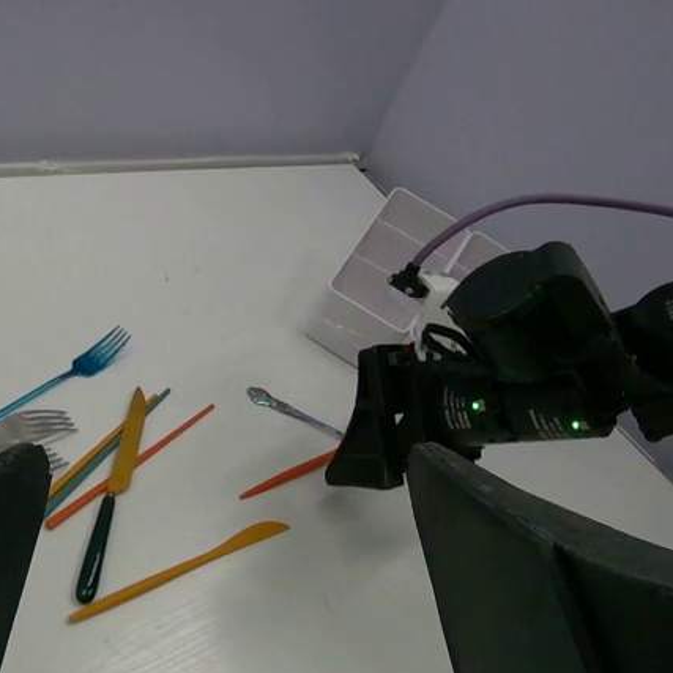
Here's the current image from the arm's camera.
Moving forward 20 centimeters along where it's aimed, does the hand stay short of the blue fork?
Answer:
yes
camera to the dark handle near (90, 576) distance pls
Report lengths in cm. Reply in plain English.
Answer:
I'd say 41.7 centimeters.
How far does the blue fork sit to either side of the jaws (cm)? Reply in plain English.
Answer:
Around 13.0 centimeters left.
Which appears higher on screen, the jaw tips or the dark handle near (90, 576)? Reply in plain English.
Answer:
The jaw tips are higher in the picture.
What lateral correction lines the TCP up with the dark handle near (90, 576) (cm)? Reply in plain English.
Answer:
That's 10.2 centimeters left.
